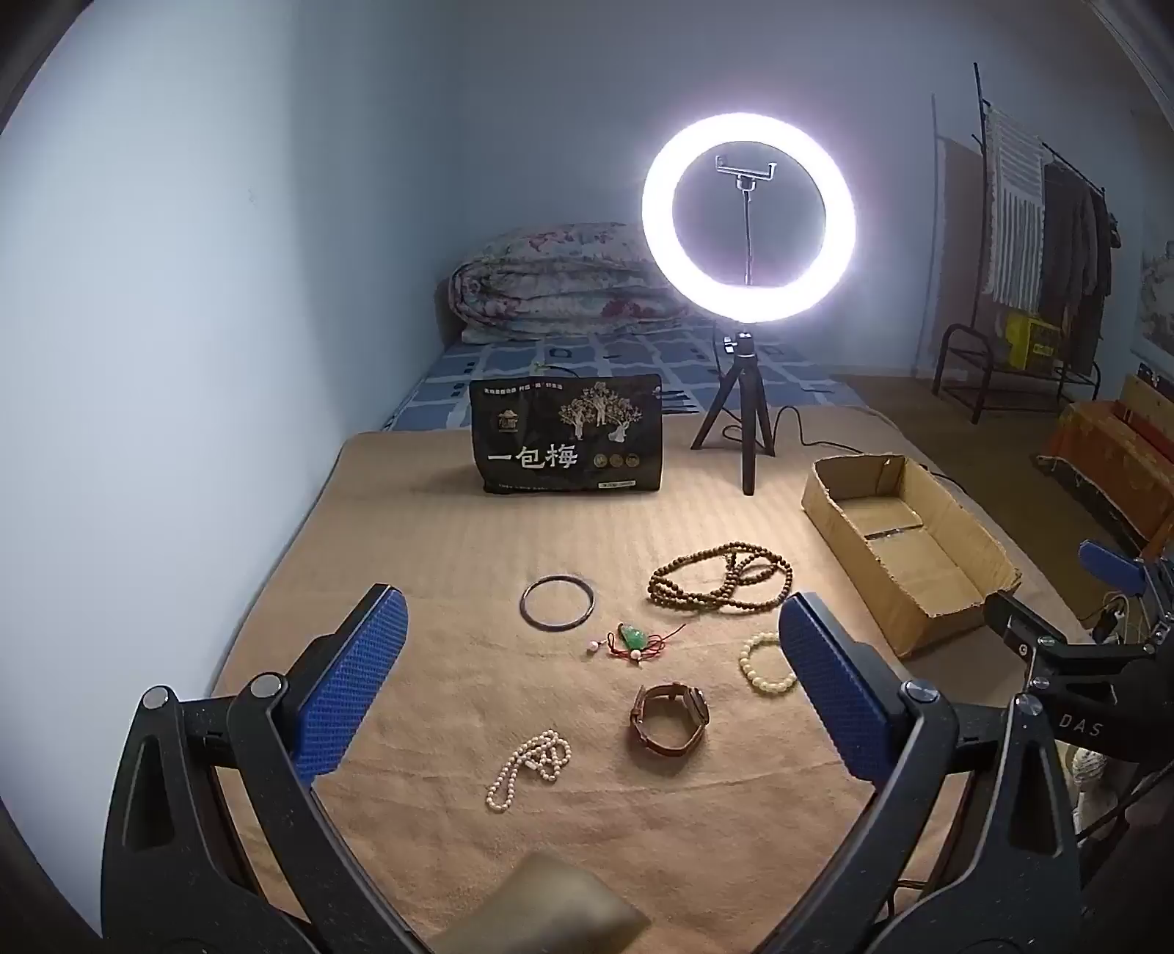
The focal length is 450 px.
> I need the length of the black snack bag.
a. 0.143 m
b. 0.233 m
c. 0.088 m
b
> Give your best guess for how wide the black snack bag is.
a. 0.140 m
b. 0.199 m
a
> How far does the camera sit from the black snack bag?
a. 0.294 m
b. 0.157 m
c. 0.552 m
c
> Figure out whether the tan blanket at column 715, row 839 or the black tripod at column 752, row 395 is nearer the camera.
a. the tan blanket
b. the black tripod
a
